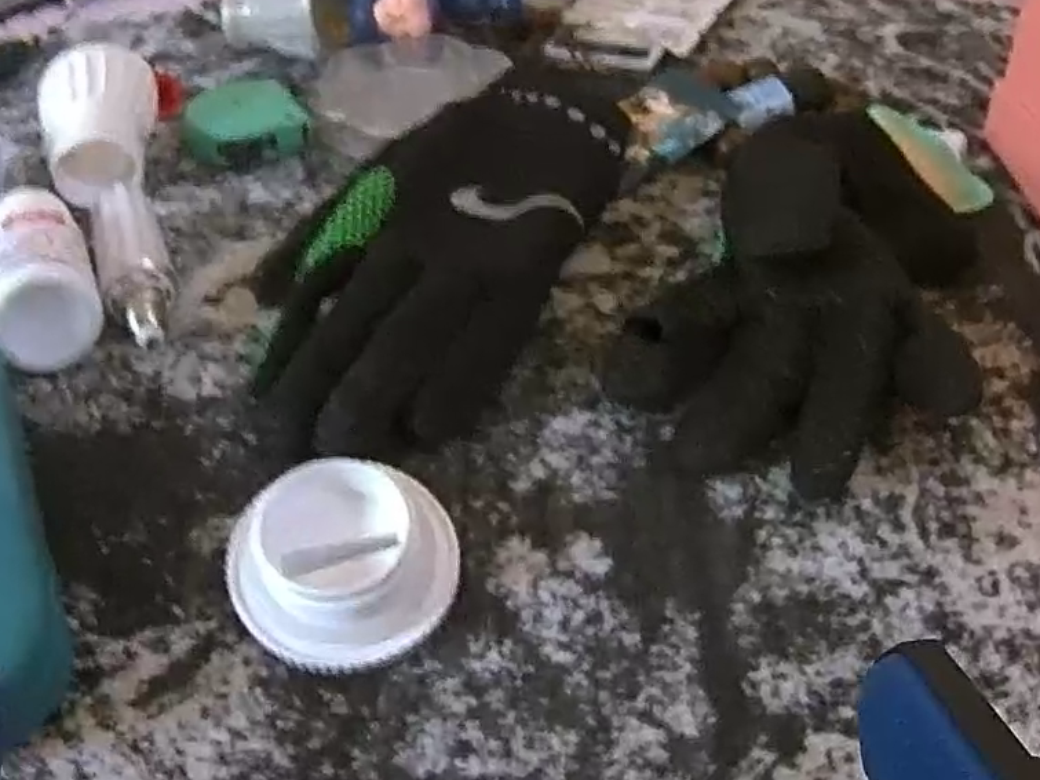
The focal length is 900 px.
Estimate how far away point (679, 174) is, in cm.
41.7
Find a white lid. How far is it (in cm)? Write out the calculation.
Pixel: (342, 568)
Edges: (227, 565), (459, 565)
Size in the image = 459 - 227 = 232 px
Real size: about 6.6 cm
Distance = focal length * real size / size in the image = 900 * 6.6 / 232 = 25.6 cm
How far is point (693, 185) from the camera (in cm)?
40.9
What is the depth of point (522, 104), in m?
0.41
